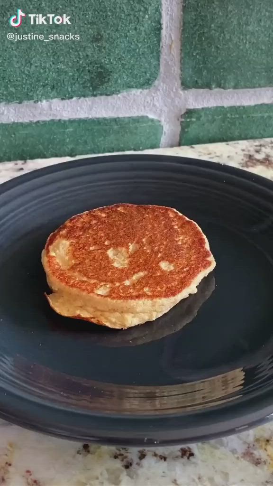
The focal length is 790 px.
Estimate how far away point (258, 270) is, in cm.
50.2
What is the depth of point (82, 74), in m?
0.64
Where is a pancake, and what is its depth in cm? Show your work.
Position in the image: (124, 264)
Endpoints: (47, 277), (208, 249)
Apparent size = √((208 − 47)² + (277 − 249)²) = 163 px
True size ≈ 10.3 cm
Distance = focal length × true size ÷ apparent size = 790 × 10.3 ÷ 163 = 49.9 cm
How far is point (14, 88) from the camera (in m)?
0.63
